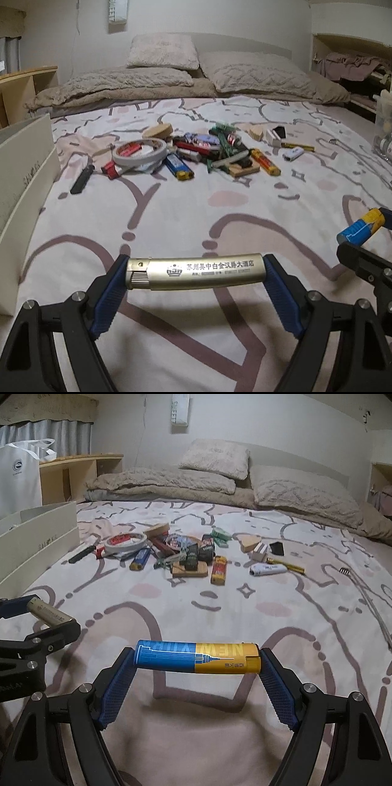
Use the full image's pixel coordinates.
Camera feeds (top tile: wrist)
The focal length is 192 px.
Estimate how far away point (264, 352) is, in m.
0.09
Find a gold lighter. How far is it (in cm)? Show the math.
Pixel: (195, 270)
Edges: (195, 257), (196, 289)
Span in pixels = √((196 - 195)² + (289 - 257)²) = 32 px
True span ≈ 1.8 cm
Depth = focal length × true span / span in pixels = 192 × 1.8 / 32 = 10.8 cm
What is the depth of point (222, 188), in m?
0.24
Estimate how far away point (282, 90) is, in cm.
81.8
